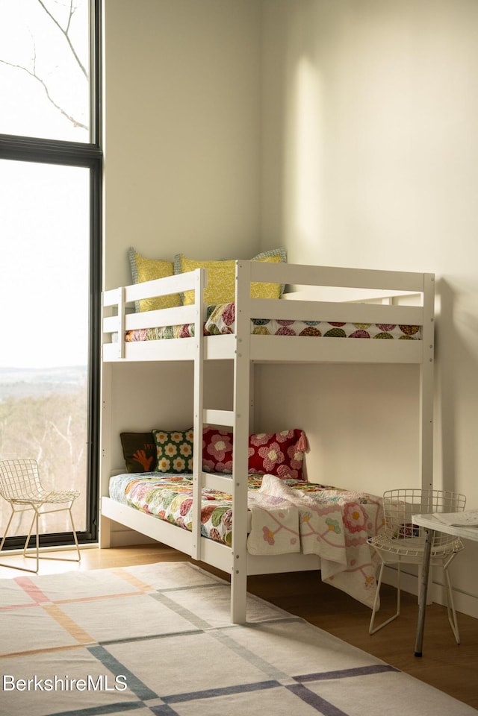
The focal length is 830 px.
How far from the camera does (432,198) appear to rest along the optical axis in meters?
3.56

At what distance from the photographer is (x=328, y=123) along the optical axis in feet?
14.3

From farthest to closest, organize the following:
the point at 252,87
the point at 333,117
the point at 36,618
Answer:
the point at 252,87
the point at 333,117
the point at 36,618

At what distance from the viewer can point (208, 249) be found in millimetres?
4977

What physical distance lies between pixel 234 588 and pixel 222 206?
2605 millimetres

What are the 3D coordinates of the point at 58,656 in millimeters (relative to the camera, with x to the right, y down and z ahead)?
(-599, 994, 2764)

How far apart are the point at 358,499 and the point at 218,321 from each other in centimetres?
98

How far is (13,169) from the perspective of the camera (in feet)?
15.1

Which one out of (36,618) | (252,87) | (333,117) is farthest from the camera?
(252,87)

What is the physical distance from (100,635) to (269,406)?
2.13m

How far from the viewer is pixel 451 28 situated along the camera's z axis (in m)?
3.43

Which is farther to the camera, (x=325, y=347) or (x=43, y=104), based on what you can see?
(x=43, y=104)

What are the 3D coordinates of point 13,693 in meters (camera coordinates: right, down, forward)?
(-0.67, 1.00, 2.46)

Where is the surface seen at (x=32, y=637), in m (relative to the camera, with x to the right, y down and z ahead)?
(-0.74, 1.00, 2.96)

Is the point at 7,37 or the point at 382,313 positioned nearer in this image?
the point at 382,313

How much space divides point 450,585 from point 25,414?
2425 mm

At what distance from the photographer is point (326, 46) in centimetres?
438

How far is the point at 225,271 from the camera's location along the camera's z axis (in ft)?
15.2

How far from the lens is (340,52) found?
13.9 feet

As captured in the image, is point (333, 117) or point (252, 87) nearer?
point (333, 117)

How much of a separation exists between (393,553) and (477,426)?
2.08 ft

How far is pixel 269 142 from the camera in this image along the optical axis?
4996mm

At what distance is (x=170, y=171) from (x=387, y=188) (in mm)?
1513
